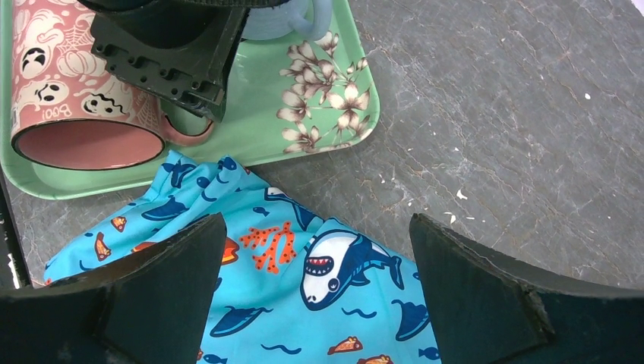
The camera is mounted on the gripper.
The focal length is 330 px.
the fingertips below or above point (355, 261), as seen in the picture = above
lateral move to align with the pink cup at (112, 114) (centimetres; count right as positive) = -12.6
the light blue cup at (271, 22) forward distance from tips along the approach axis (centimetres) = 21.9
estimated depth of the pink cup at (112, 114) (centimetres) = 20.1
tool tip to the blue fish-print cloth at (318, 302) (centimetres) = 8.8
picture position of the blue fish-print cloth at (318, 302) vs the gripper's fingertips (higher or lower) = lower
